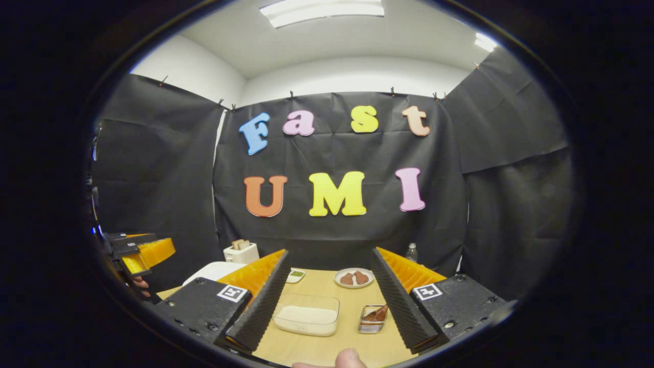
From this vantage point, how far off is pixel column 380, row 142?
100.0 cm
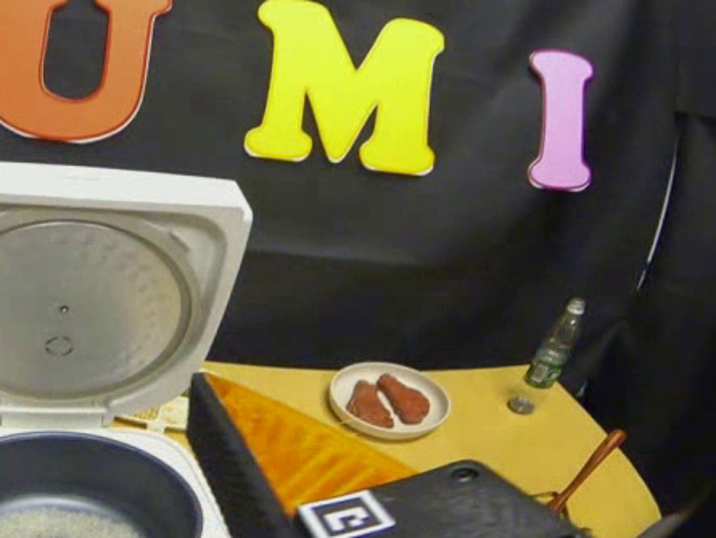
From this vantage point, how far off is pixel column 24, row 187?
21.2 cm
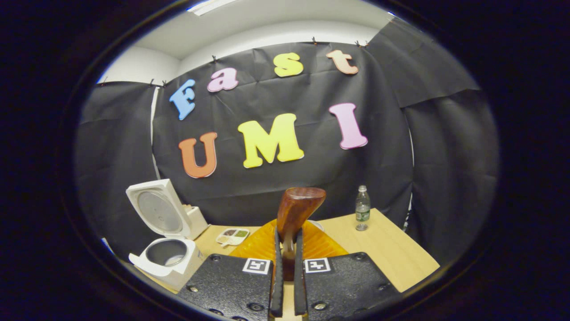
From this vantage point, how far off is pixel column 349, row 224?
58.8 cm
